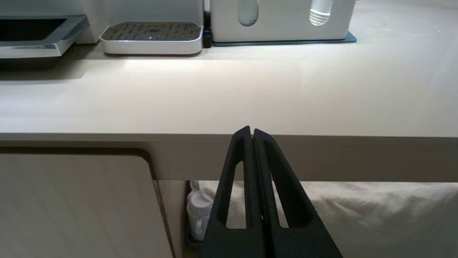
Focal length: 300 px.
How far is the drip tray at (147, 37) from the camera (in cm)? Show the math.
Real span ≈ 18.8 cm
Edges: (100, 37), (201, 38)
Apparent span = sqrt((201 - 100)^2 + (38 - 37)^2) = 101 px
Distance = focal length * real span / apparent span = 300 * 18.8 / 101 = 55.8 cm
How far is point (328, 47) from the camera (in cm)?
58.7
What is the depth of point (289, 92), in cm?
46.6
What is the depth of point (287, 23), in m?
0.571
